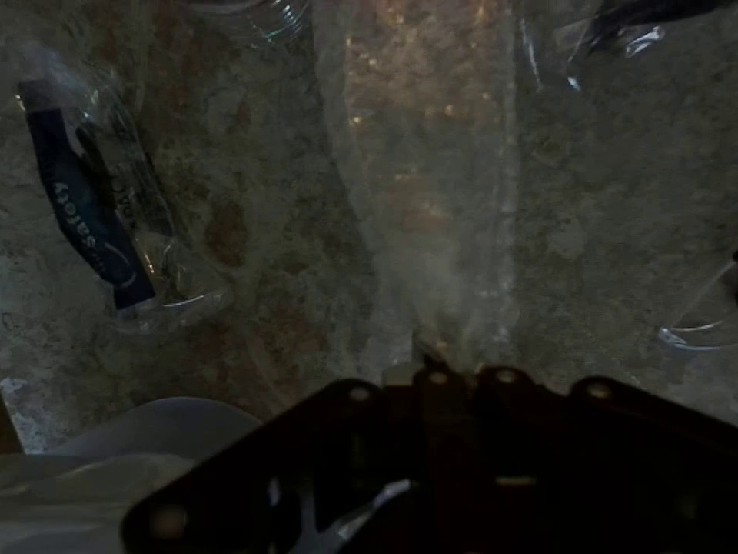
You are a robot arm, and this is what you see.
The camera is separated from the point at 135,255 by twelve inches.
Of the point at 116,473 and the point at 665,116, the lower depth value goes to the point at 116,473.
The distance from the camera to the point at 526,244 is fourteen inches.
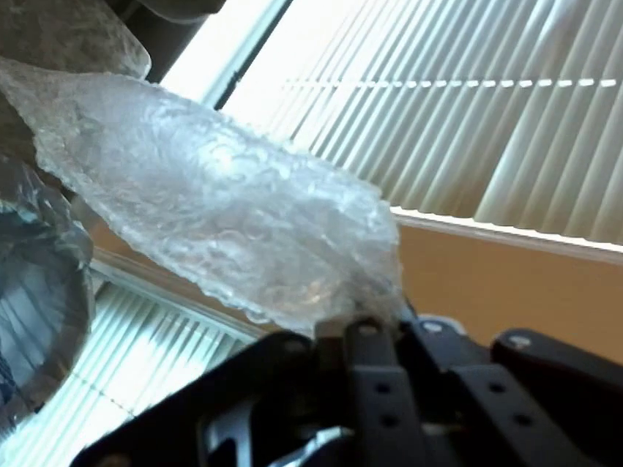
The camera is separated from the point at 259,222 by six inches.
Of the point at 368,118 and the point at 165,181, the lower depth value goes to the point at 165,181.
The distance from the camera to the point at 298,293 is six inches.
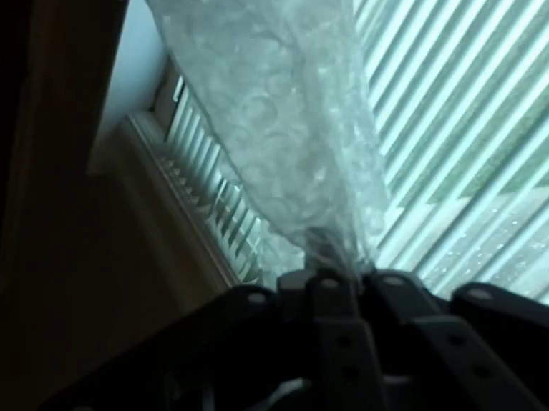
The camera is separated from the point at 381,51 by twenty-two inches.
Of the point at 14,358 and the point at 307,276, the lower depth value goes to the point at 307,276.
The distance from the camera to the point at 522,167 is twenty inches.
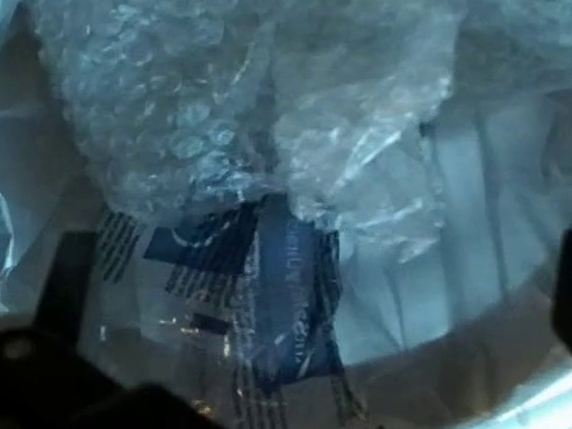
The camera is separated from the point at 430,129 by eleven inches.
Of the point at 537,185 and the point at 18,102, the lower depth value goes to the point at 18,102.
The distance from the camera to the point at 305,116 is eleven inches.
